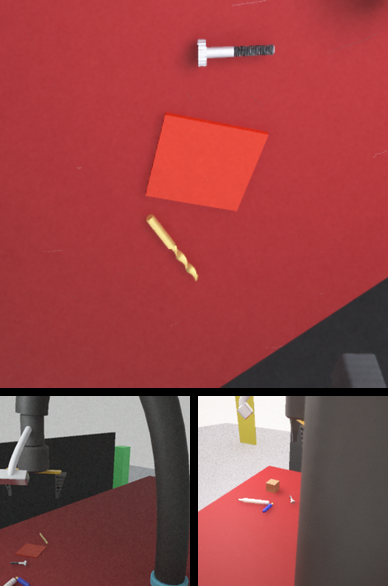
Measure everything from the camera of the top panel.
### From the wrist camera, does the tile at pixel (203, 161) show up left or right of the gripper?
right

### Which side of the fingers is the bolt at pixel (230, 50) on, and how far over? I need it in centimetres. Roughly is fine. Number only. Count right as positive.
4

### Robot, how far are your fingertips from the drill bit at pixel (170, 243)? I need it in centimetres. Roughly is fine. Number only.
24

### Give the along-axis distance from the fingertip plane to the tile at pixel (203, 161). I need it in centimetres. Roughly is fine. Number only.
19

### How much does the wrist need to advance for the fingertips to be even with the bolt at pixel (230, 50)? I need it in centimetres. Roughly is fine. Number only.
19

